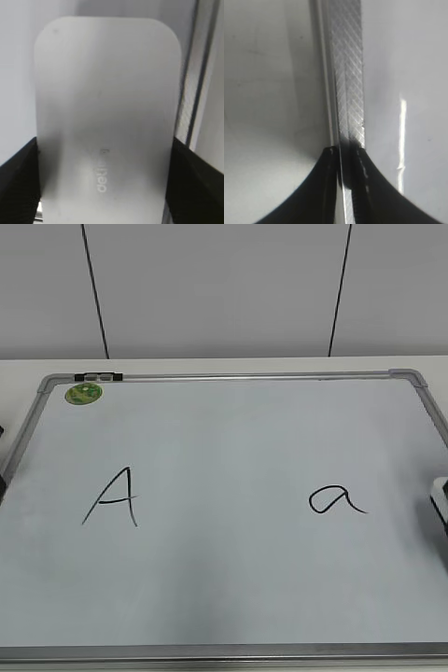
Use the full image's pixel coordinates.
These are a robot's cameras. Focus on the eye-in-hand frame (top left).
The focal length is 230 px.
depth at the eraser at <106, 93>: 0.093 metres.
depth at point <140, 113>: 0.096 metres.
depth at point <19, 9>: 0.159 metres.
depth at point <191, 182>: 0.082 metres.
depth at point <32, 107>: 0.183 metres.
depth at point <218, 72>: 0.174 metres.
